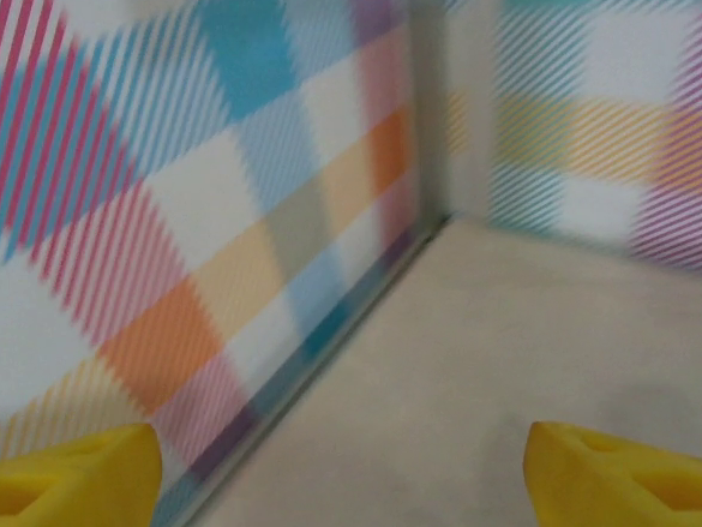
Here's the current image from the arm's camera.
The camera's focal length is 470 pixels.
The distance from the camera to the surface at <625, 250> comes out to 571 mm.
The camera sees the surface at <437, 499> at a depth of 370 mm.
The camera sees the surface at <31, 53> at a depth of 242 mm.
Between the surface at <52, 27> and the surface at <227, 369>, the one closer to the camera is the surface at <52, 27>.
